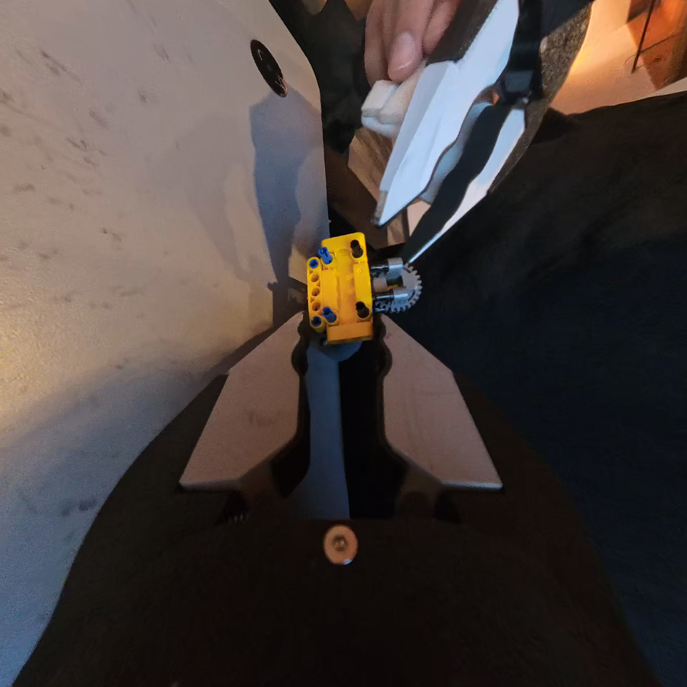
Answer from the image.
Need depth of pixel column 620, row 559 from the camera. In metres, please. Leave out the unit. 0.131
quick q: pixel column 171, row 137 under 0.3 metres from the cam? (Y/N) Y.
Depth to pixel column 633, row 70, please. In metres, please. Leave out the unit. 3.518
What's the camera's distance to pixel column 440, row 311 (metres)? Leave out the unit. 0.195
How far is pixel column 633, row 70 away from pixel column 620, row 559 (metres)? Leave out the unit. 5.906
